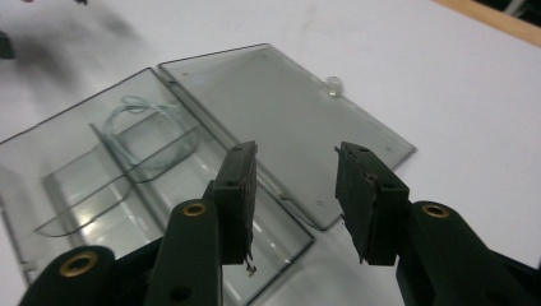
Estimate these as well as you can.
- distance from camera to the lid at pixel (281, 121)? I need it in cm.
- It's about 24.3 centimetres away.
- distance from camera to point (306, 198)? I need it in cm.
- It's about 20.5 centimetres away.
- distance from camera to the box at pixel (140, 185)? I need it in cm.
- It's about 21.0 centimetres away.
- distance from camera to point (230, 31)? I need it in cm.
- It's about 31.4 centimetres away.
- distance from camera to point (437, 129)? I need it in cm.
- It's about 23.7 centimetres away.
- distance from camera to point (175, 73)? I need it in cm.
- It's about 27.8 centimetres away.
